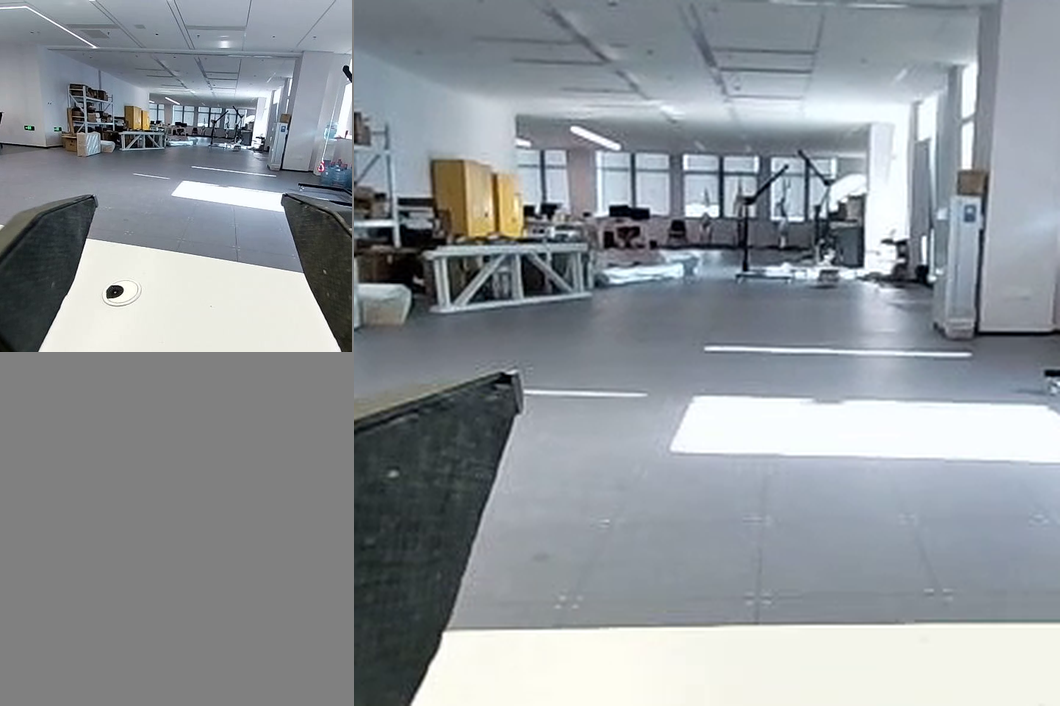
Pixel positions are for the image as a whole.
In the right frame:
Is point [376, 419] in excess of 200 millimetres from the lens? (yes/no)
No
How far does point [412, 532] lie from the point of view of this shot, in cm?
8.2 centimetres
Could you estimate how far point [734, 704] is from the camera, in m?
0.417 metres
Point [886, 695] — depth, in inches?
16.3 inches
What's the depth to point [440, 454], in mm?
87 millimetres
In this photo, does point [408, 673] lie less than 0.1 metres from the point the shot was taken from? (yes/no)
Yes
